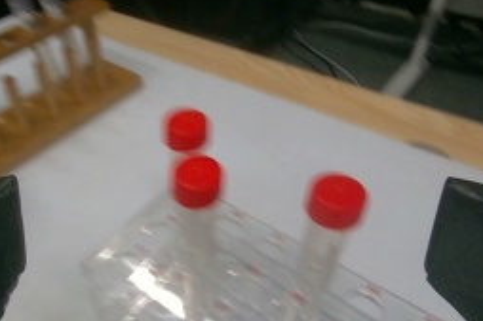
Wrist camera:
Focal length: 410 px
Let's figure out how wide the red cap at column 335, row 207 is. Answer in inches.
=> 0.7 in
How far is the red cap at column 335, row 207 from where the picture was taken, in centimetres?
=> 14.5 cm
